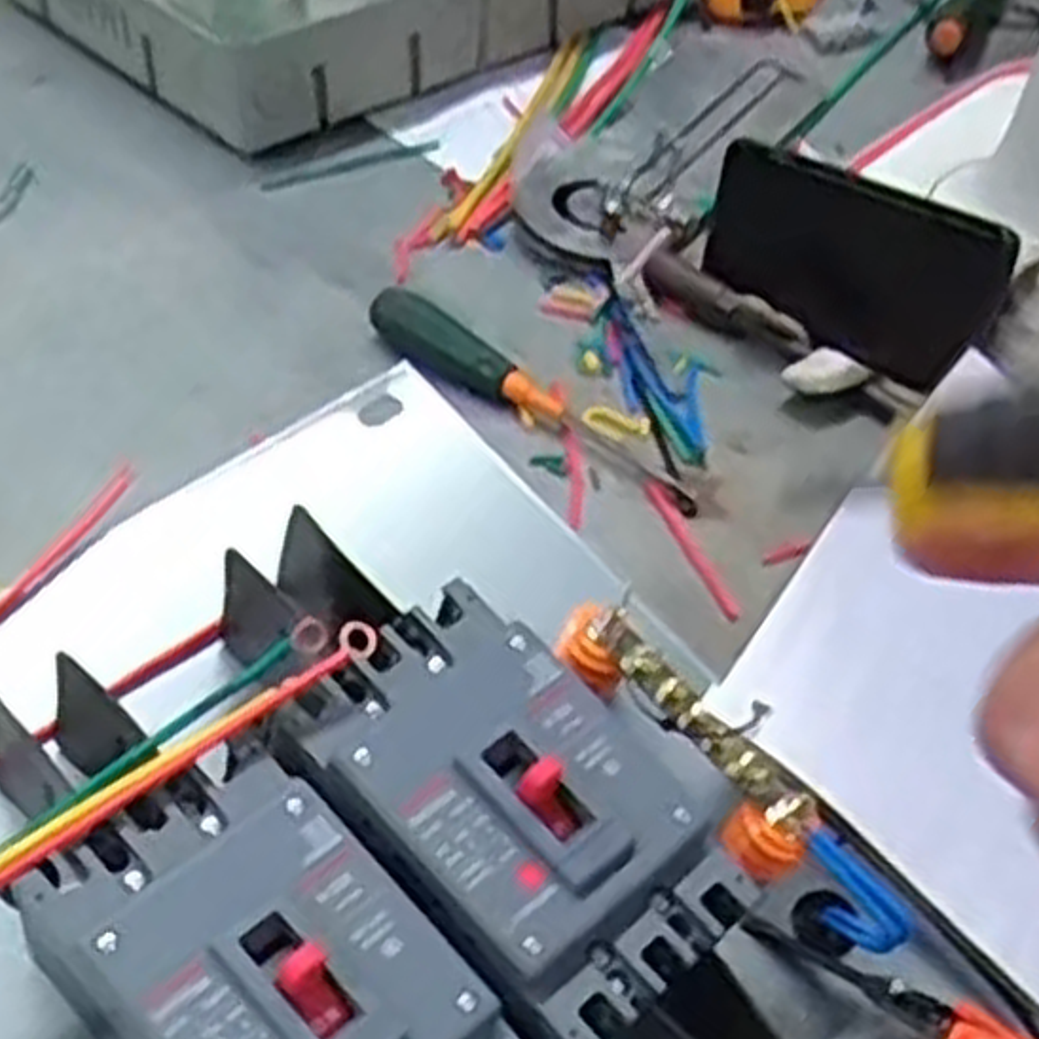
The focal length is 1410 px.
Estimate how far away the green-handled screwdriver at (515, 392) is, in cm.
63.1
